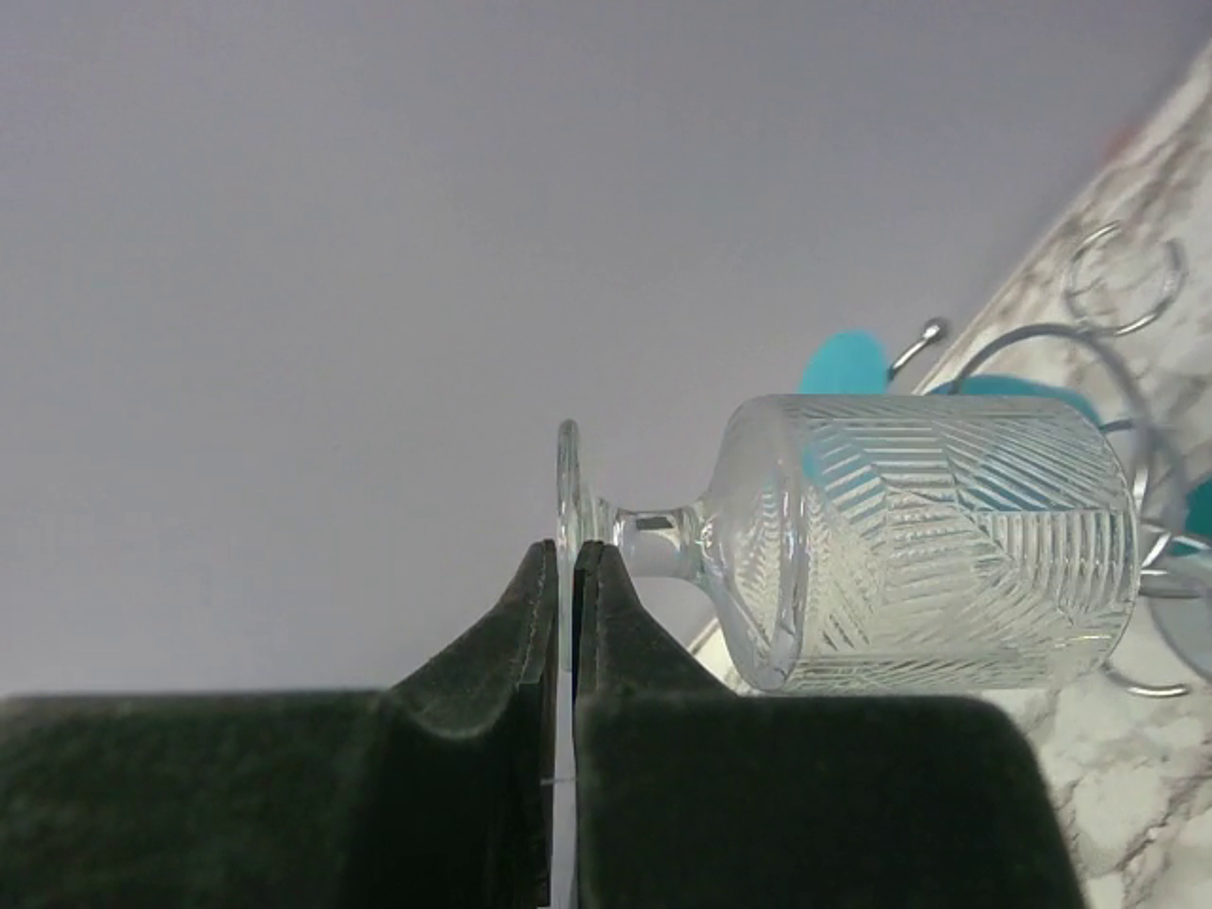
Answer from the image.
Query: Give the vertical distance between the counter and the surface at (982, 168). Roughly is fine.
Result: Relative to the counter, the height of the surface at (982, 168) is 90 mm.
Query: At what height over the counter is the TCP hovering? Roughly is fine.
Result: The fingertips are 464 mm off the counter.
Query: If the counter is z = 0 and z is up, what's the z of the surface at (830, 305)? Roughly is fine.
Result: Measured up from the counter, the surface at (830, 305) is at 131 mm.
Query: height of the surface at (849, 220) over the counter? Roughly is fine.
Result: Relative to the counter, the height of the surface at (849, 220) is 165 mm.
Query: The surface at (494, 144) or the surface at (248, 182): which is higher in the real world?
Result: Of the surface at (494, 144) and the surface at (248, 182), the surface at (248, 182) is higher.
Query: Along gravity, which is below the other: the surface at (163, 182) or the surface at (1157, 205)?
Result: The one that's lower is the surface at (1157, 205).
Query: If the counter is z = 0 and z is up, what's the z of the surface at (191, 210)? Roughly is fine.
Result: Measured up from the counter, the surface at (191, 210) is at 631 mm.
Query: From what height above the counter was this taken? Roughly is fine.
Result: The camera is 519 mm above the counter.
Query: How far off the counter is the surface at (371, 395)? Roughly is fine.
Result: Measured up from the counter, the surface at (371, 395) is at 476 mm.
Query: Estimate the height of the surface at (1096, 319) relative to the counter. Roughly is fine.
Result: The surface at (1096, 319) is 0 mm above the counter.
